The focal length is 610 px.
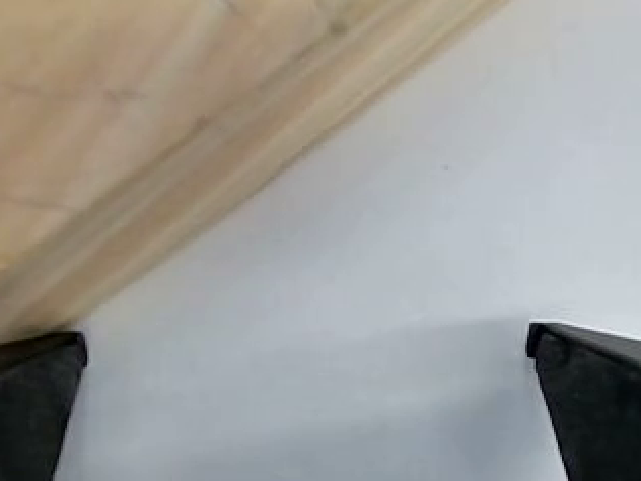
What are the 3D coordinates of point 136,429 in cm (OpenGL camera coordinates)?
(-3.0, -3.1, -10.0)

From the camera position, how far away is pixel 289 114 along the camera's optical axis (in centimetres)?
9.6

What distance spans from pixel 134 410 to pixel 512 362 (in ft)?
0.21

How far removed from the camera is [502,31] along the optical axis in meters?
0.12

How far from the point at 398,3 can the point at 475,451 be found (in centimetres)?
7.1

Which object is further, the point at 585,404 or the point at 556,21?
the point at 556,21

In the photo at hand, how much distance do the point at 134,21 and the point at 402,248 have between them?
55mm

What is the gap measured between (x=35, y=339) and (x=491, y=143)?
8.3 cm

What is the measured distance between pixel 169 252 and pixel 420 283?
0.04 meters

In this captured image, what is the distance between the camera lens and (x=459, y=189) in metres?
0.11

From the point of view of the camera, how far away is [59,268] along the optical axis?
8.7 cm

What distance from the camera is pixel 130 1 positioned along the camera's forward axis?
0.288ft

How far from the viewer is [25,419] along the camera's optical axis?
0.08m

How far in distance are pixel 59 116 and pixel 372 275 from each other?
0.05 m

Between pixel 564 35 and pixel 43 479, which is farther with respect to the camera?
pixel 564 35

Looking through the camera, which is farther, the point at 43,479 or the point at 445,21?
the point at 445,21

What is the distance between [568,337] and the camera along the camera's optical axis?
0.09 m

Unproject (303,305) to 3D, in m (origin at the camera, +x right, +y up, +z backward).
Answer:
(-0.003, -0.011, -0.105)

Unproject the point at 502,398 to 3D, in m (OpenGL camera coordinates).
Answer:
(0.030, -0.027, -0.101)

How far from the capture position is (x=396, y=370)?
103 millimetres

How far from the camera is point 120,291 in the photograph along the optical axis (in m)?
0.10
